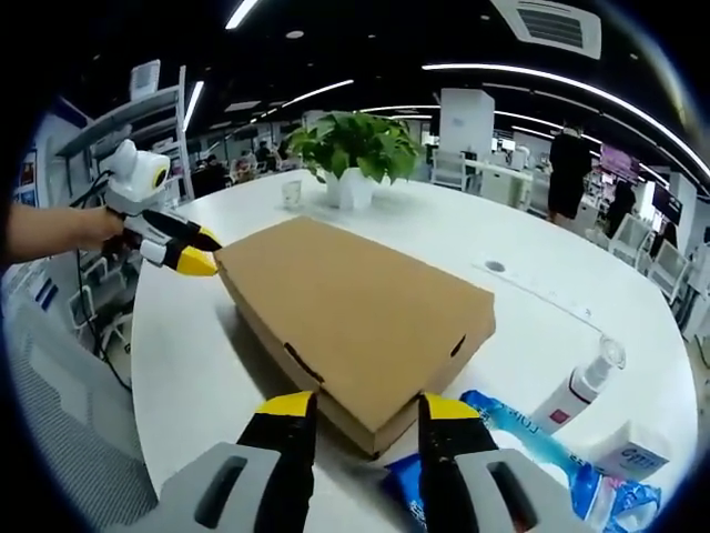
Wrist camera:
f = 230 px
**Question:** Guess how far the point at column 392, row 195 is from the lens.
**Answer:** 819 mm

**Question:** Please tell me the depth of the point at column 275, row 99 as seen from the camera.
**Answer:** 4374 mm

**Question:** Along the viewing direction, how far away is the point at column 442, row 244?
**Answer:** 475 mm

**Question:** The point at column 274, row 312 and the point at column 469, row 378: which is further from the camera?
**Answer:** the point at column 469, row 378

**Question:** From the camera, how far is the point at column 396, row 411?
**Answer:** 101 mm

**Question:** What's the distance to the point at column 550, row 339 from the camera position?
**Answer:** 247 mm

